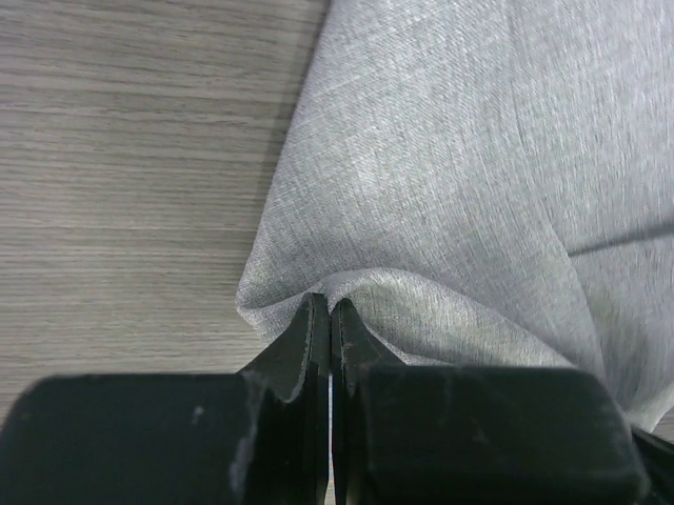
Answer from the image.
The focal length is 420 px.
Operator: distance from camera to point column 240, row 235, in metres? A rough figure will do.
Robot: Close to 0.15 metres.
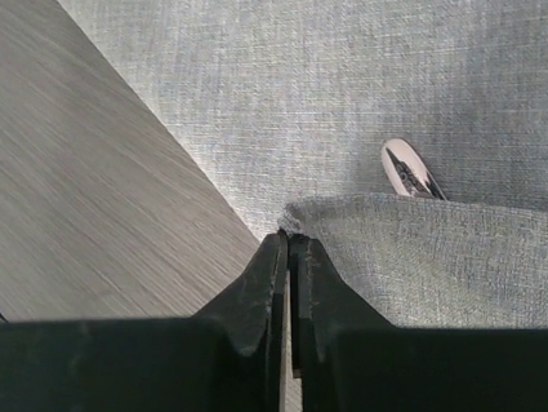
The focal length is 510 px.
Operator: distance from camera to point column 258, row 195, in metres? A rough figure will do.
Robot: Close to 0.21 metres.
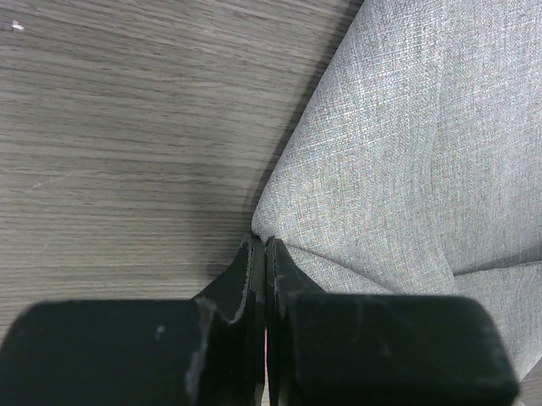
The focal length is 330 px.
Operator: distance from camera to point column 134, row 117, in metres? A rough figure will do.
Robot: Close to 0.12 metres.
